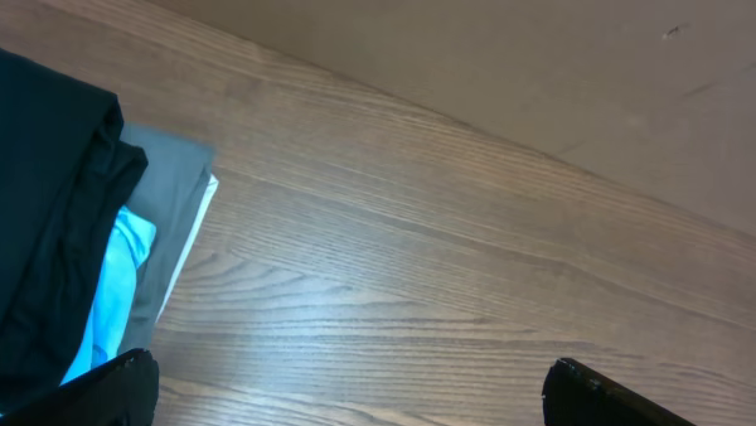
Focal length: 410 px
How much does the wrist need to advance for the fingertips to be even with the black fabric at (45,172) (inches)? Answer in JSON.

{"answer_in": 6.1}

You're trying to reach the black fabric. Move left or right? Answer in JSON.

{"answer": "left"}

